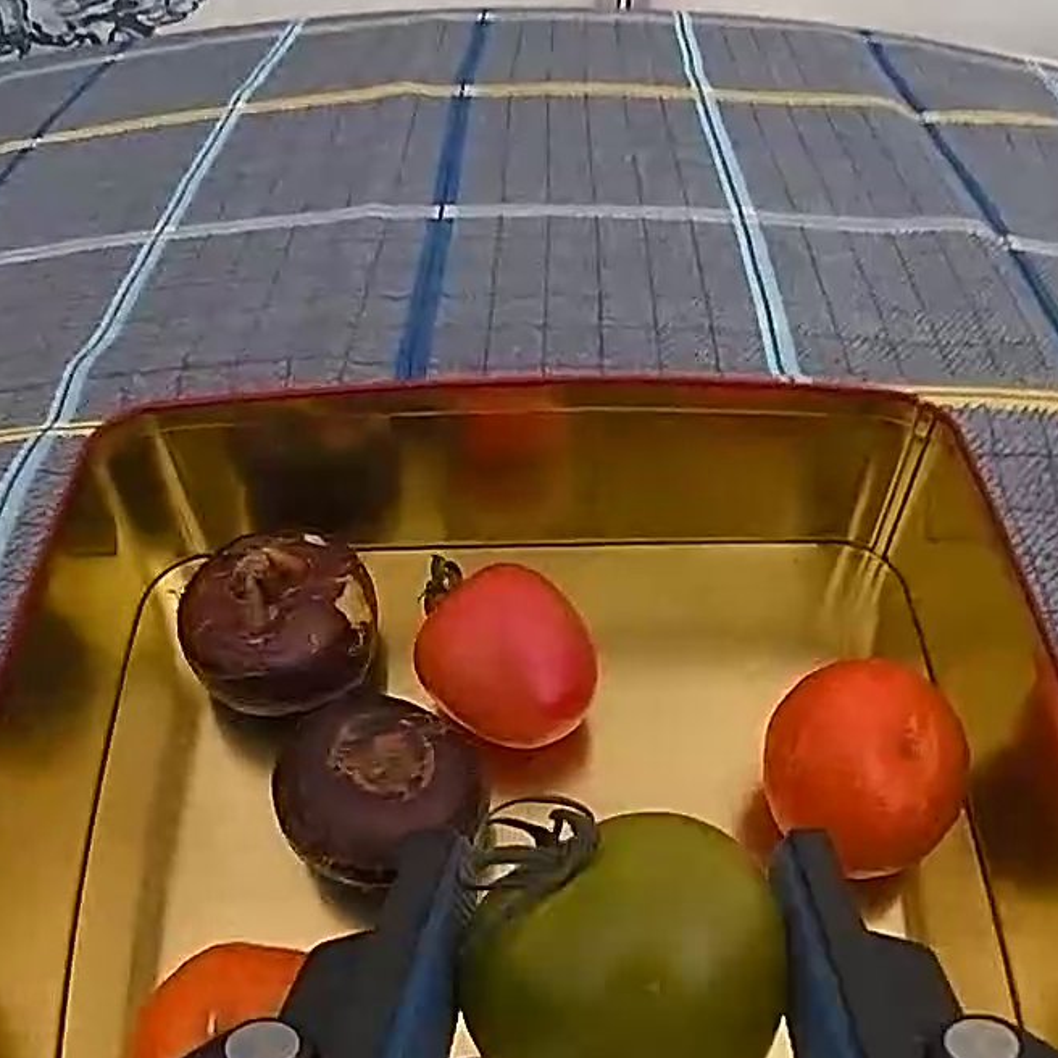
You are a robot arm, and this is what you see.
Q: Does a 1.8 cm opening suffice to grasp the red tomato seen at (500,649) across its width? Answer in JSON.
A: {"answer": false}
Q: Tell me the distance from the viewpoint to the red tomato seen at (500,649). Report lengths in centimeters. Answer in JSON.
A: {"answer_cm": 17.9}
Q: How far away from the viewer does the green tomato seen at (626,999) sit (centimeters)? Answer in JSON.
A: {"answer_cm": 9.2}
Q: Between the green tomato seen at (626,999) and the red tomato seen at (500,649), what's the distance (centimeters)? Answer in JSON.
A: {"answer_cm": 9.5}
